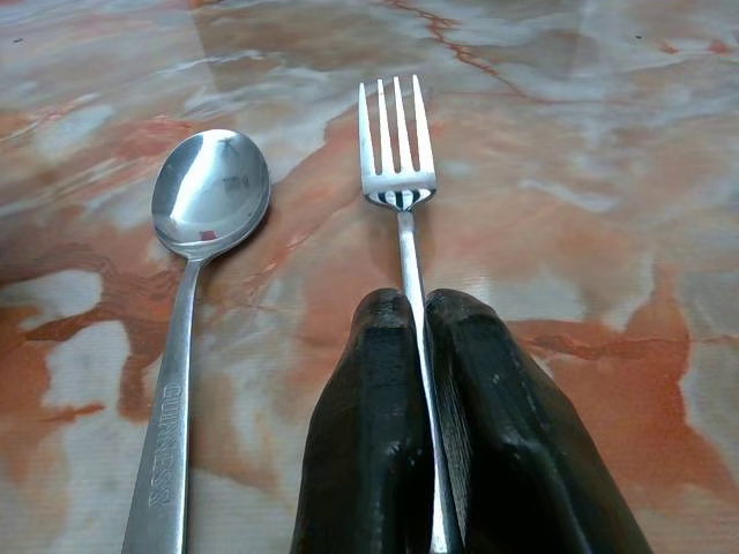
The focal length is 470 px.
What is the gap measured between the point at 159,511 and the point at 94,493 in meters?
0.018

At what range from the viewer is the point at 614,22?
0.283 metres

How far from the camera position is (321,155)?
0.195 metres

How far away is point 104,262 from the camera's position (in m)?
0.158

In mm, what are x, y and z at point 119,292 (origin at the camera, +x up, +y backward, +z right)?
(-7, -146, -77)

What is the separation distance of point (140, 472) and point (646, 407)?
0.111 meters

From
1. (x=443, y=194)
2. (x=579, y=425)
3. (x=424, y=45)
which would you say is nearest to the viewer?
(x=579, y=425)

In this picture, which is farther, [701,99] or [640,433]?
[701,99]

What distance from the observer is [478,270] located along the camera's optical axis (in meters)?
0.136

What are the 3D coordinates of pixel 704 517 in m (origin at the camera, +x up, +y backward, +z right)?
(-0.045, -0.086, 0.062)

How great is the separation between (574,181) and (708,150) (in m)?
0.055

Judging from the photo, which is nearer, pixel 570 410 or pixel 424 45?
pixel 570 410

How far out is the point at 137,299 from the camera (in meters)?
0.143

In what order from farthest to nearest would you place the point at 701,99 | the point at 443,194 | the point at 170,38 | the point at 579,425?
the point at 170,38 > the point at 701,99 > the point at 443,194 > the point at 579,425

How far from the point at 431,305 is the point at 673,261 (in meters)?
0.078

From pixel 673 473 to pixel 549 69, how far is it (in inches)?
8.24

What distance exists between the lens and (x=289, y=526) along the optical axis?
0.297 feet

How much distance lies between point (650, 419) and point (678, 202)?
0.085 metres

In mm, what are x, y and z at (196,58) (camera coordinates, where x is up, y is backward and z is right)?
(142, -311, -114)

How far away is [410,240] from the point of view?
137 mm

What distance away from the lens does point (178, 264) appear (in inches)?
6.00

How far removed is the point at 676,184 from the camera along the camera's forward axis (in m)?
0.159

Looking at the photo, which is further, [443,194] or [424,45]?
[424,45]
